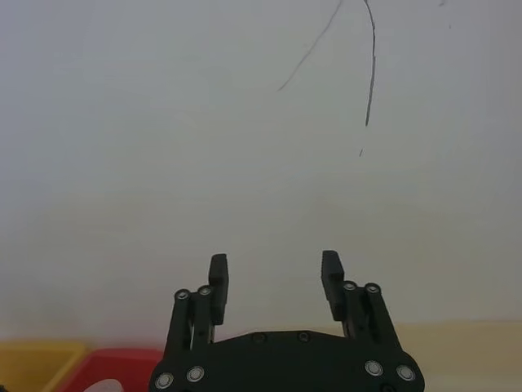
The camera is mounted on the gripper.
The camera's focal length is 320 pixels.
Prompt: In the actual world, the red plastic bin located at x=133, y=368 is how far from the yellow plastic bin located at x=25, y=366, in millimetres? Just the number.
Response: 178

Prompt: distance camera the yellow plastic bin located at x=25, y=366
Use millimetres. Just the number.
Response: 441

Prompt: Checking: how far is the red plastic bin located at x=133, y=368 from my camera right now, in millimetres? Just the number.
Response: 392

